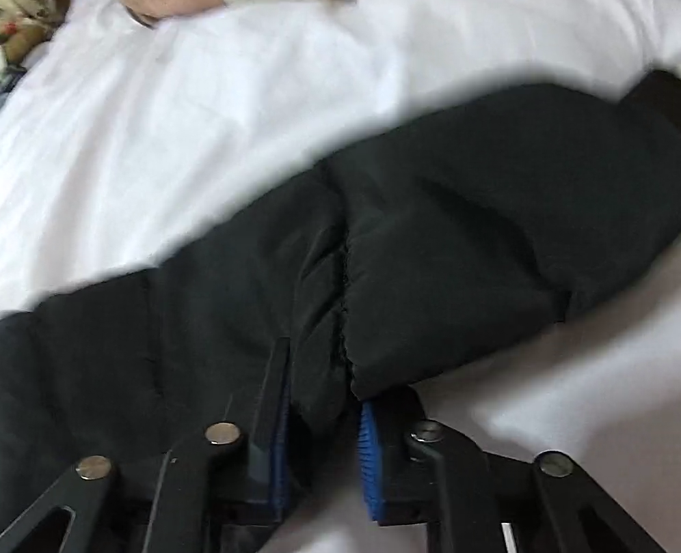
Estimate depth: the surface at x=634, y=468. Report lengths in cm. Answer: 9.6
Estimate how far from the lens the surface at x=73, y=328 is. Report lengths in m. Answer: 0.165
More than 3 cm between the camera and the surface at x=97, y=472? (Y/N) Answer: Y.
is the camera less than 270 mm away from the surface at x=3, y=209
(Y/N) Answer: N.
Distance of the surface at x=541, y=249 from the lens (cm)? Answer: 12.0
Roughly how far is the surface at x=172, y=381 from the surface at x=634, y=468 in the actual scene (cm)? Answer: 16.7
